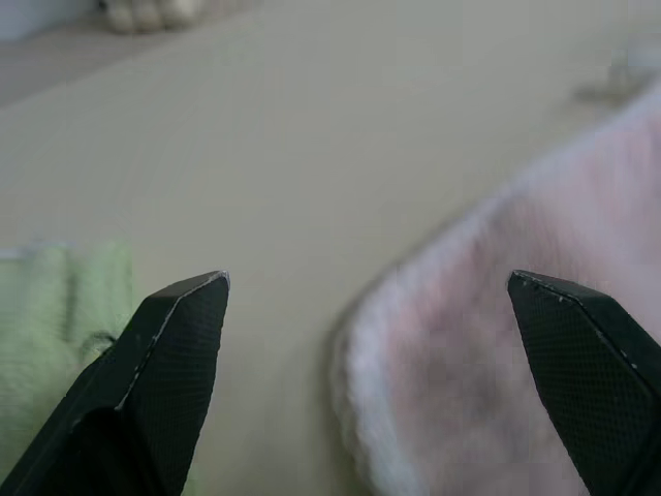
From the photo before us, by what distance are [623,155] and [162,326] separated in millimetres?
181

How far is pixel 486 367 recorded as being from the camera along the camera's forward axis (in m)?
0.11

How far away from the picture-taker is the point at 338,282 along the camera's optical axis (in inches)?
5.62

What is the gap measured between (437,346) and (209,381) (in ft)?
0.22

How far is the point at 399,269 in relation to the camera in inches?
5.58

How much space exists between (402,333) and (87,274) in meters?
0.10

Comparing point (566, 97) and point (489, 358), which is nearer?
point (489, 358)

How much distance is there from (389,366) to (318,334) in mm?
25

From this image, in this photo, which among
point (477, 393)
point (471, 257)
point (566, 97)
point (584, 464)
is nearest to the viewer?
point (584, 464)

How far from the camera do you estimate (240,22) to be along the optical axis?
1.194ft

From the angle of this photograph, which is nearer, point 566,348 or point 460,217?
point 566,348

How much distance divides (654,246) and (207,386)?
140 mm

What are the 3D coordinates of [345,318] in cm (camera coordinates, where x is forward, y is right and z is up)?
(13.2, 0.5, -2.2)

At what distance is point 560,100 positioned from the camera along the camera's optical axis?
19.9cm

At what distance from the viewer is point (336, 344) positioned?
0.13 meters

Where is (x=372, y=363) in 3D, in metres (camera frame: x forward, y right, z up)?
(0.120, 0.013, -0.034)

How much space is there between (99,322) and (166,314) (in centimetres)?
5.7

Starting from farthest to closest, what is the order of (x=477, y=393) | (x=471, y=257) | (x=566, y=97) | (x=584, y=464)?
1. (x=566, y=97)
2. (x=471, y=257)
3. (x=477, y=393)
4. (x=584, y=464)

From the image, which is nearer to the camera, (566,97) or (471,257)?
(471,257)

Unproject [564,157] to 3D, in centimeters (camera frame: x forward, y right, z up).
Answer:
(16.5, 9.6, 3.8)

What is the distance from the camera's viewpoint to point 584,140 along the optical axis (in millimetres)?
172

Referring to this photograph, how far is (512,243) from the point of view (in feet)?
0.46

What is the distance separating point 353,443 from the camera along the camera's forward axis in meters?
0.11
